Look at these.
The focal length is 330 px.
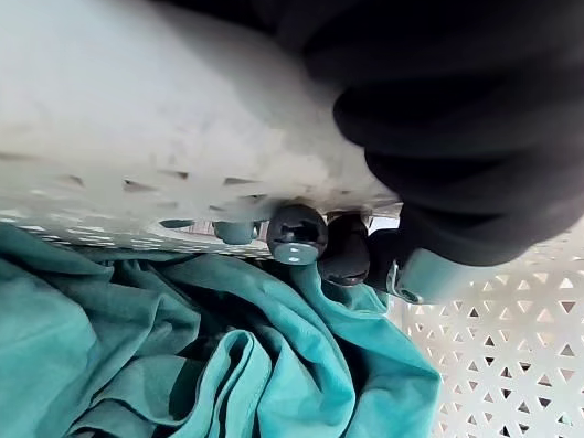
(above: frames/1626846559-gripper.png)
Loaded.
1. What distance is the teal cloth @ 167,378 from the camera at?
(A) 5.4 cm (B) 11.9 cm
(B) 11.9 cm
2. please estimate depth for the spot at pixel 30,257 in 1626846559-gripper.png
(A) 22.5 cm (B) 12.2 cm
(B) 12.2 cm
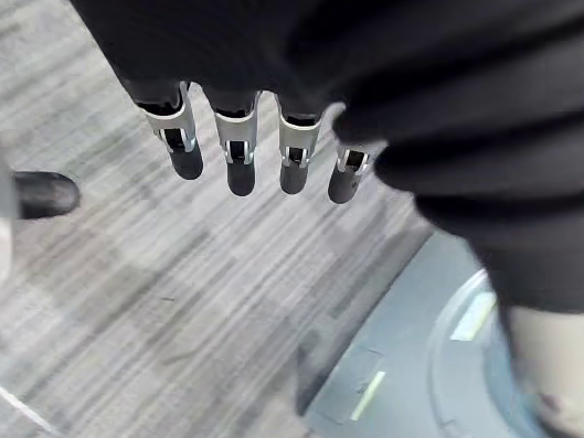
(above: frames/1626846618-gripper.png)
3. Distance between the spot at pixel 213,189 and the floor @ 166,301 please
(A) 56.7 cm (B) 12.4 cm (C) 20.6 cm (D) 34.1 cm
(C) 20.6 cm
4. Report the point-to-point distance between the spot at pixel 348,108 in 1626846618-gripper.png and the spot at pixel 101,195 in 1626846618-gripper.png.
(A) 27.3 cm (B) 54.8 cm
(B) 54.8 cm
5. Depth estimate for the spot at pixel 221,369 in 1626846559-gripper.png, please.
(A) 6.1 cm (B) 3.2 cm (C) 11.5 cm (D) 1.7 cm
(C) 11.5 cm
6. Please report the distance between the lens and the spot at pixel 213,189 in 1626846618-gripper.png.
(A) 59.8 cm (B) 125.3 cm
(A) 59.8 cm
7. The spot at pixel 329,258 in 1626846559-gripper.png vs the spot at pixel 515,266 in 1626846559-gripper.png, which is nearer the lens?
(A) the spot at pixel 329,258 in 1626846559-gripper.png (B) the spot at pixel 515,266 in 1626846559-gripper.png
(A) the spot at pixel 329,258 in 1626846559-gripper.png
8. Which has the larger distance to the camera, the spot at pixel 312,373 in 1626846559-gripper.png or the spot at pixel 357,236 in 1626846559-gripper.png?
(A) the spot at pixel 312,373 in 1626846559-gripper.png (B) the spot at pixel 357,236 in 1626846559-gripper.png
(A) the spot at pixel 312,373 in 1626846559-gripper.png
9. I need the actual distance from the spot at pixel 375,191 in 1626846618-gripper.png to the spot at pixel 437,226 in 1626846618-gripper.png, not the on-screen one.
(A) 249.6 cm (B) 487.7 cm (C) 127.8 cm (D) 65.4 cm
(D) 65.4 cm
